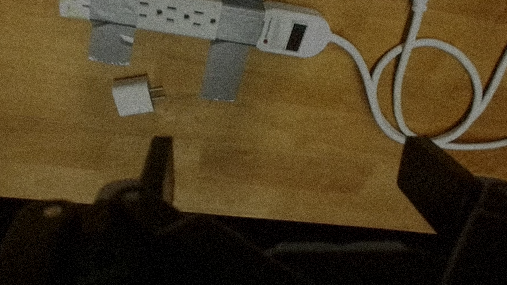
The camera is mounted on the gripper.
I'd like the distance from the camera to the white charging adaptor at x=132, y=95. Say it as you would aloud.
Forty-nine centimetres

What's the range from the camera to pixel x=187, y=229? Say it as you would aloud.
Nine centimetres

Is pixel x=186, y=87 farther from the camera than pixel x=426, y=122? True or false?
False

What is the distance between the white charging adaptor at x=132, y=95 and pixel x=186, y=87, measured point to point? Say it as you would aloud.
Seven centimetres

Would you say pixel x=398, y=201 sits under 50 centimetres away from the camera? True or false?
False

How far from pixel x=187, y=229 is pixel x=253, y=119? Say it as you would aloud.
Forty-seven centimetres

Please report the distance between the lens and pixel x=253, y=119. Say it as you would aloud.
Fifty-six centimetres

